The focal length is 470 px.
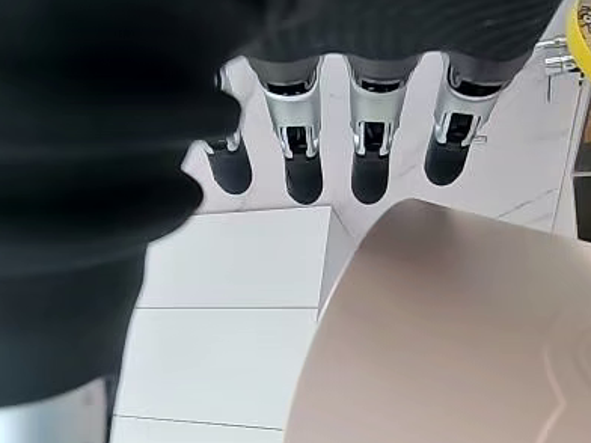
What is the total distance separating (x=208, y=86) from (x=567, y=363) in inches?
3.26

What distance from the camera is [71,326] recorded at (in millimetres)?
65

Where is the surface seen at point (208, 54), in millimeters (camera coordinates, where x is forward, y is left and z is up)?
(64, 11, 21)

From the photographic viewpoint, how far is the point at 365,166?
15.4 centimetres

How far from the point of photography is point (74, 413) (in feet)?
0.23

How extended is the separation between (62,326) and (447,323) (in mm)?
71

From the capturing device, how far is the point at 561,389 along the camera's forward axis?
8.7 cm

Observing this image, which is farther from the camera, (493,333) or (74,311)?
(493,333)

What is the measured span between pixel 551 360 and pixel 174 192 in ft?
0.26

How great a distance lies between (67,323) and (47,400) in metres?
0.01

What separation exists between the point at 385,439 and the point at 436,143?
81 millimetres

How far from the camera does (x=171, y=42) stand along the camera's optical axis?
0.193 feet

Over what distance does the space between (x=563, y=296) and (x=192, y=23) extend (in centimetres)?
9.0

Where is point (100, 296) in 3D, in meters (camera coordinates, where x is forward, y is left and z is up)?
(0.067, 0.027, -0.010)

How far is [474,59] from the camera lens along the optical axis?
0.282 feet

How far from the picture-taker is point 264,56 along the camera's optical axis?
0.09m

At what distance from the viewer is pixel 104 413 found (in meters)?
0.08

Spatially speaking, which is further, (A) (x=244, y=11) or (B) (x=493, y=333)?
(B) (x=493, y=333)

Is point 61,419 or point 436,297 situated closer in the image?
point 61,419

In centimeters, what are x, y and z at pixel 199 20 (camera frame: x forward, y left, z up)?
(6.0, 1.1, 2.4)

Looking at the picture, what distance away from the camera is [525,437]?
3.32 inches
